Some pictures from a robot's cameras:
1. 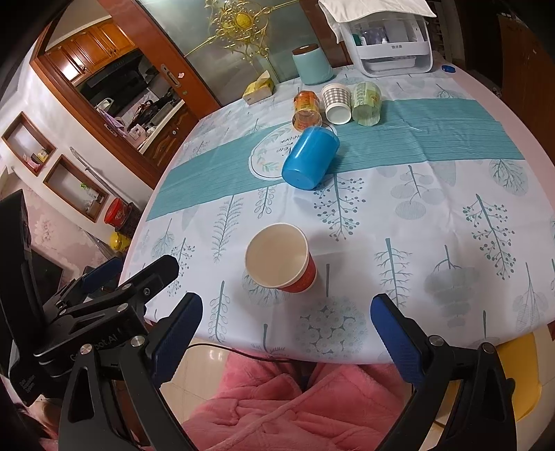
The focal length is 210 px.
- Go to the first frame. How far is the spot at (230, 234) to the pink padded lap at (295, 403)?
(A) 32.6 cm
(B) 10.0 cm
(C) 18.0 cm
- (A) 32.6 cm
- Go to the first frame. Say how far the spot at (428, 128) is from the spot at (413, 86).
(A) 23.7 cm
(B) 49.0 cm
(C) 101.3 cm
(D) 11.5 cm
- (A) 23.7 cm
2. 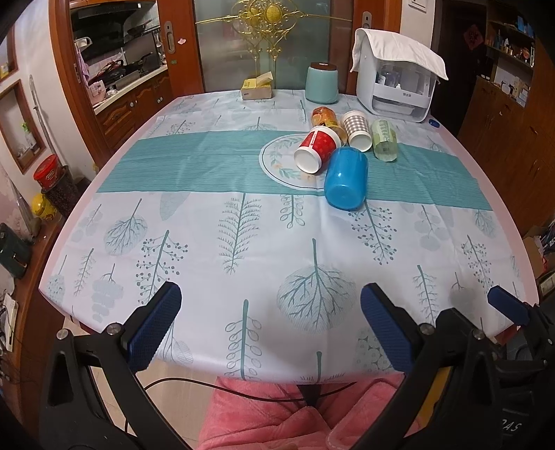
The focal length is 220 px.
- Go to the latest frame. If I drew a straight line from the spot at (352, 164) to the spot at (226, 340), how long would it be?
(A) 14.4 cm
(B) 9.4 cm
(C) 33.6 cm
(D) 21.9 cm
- (C) 33.6 cm
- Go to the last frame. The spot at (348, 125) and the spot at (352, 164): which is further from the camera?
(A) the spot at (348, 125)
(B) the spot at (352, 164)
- (A) the spot at (348, 125)
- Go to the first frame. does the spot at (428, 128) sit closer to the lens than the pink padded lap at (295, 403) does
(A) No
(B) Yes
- (A) No
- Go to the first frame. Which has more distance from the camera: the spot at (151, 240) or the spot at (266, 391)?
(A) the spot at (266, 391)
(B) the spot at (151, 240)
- (B) the spot at (151, 240)
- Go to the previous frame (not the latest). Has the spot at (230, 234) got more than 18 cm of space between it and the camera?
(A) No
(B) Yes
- (B) Yes
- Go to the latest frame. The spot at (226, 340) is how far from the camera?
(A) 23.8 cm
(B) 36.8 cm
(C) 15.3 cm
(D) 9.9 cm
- (A) 23.8 cm
